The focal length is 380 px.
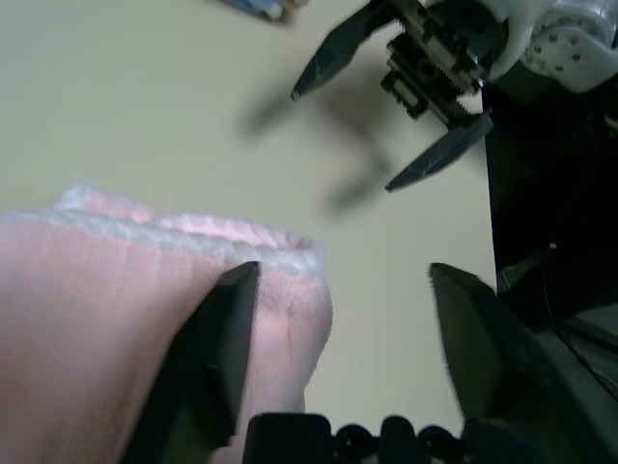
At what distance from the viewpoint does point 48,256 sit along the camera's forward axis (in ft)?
0.452

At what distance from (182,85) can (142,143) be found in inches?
2.31

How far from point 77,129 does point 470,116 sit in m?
0.222

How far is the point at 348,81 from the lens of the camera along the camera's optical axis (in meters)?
0.333

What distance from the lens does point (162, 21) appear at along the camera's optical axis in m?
0.273

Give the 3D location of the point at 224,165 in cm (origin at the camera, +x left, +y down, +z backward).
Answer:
(5.2, -4.3, -23.5)

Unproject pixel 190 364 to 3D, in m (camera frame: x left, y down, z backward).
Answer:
(0.022, 0.024, -0.071)

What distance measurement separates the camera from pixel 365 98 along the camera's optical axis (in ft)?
1.093

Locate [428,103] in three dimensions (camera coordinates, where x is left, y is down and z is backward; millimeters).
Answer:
(-75, -84, -242)

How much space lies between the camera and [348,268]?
24.0cm

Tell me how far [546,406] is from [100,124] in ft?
0.771

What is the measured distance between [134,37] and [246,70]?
0.078m

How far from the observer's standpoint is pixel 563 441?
60 mm

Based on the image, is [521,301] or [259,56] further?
[521,301]

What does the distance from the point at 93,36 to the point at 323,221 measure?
0.188 m

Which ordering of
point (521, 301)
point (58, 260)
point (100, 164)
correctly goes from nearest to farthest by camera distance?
point (58, 260) → point (100, 164) → point (521, 301)

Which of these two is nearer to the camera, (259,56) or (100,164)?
(100,164)

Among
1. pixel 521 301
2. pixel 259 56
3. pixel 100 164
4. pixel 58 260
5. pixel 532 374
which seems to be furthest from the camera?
pixel 521 301

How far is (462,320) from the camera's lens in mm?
94

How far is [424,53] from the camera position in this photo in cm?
22.7

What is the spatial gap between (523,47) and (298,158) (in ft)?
0.498

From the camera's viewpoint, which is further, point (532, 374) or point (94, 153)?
point (94, 153)

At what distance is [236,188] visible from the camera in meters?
0.230
